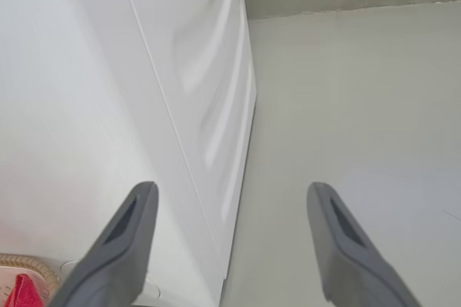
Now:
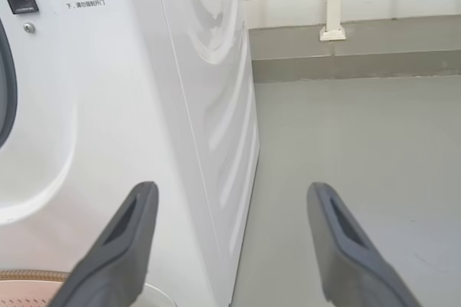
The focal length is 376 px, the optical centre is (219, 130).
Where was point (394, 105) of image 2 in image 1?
[411, 37]
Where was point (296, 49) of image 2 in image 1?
out of view
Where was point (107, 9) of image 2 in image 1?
out of view
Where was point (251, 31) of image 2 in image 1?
out of view
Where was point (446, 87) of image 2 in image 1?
out of view
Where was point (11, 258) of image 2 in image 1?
out of view
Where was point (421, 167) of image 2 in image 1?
[446, 107]
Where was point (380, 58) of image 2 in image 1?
out of view
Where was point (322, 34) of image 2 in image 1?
out of view
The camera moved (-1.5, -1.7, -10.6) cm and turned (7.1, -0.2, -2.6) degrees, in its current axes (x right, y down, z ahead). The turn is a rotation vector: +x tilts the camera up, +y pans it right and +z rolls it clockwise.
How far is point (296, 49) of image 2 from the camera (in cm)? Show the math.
Match in image 1: out of view, so can't triangulate
Estimated depth ≈ 95.4 cm
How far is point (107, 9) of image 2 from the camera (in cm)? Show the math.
Match in image 1: out of view, so can't triangulate
Estimated depth ≈ 24.2 cm
